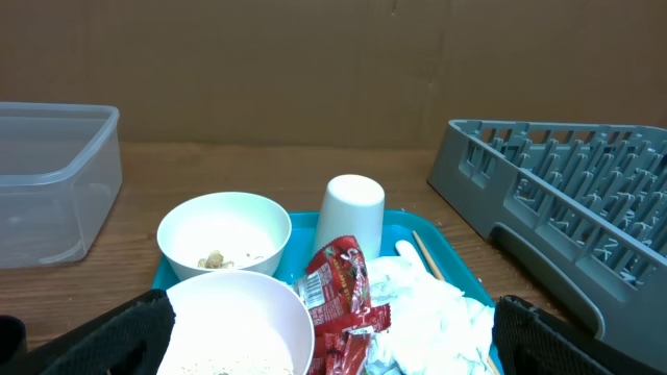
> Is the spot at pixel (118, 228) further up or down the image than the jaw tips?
In the image, the spot at pixel (118, 228) appears further up.
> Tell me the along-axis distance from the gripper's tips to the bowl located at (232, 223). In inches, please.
9.3 inches ahead.
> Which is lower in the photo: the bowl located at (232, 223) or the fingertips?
In the photo, the fingertips appear lower than the bowl located at (232, 223).
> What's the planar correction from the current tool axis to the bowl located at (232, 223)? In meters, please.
The gripper should go 0.107 meters to the left and 0.119 meters down.
